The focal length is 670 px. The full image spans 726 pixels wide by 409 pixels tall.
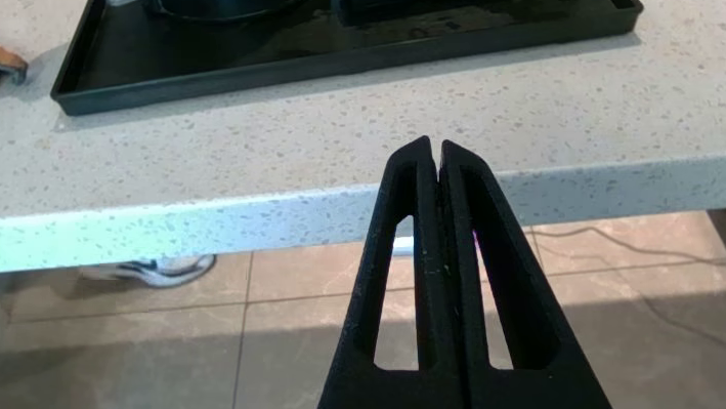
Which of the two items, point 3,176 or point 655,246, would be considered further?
point 655,246

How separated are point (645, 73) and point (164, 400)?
1.117 meters

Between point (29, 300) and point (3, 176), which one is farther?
point (29, 300)

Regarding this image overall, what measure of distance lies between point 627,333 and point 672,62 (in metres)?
0.948

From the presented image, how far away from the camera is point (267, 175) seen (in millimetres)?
346

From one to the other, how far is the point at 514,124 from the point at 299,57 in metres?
0.135

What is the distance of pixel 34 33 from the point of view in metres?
0.485

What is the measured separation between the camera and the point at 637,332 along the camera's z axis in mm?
1217

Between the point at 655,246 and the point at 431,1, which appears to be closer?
the point at 431,1

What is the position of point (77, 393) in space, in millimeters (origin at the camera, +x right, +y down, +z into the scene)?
(-546, 360, 1283)

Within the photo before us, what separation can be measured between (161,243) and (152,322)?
1101mm

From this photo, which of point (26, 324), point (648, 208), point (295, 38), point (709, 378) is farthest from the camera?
point (26, 324)

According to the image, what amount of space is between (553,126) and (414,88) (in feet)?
0.280

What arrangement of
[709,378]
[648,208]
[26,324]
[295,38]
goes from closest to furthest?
1. [648,208]
2. [295,38]
3. [709,378]
4. [26,324]

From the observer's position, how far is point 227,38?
1.465 ft

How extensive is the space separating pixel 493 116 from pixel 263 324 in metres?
1.063

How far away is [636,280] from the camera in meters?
1.289

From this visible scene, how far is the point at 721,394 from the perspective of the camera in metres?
1.125

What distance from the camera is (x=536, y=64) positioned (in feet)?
1.303

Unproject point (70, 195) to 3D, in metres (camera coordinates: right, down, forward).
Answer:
(-0.154, -0.005, 0.352)

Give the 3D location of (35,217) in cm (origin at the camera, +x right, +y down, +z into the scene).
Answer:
(-16.8, 0.6, 34.3)

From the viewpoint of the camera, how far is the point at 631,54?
1.292ft

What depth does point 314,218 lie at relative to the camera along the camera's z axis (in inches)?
13.49
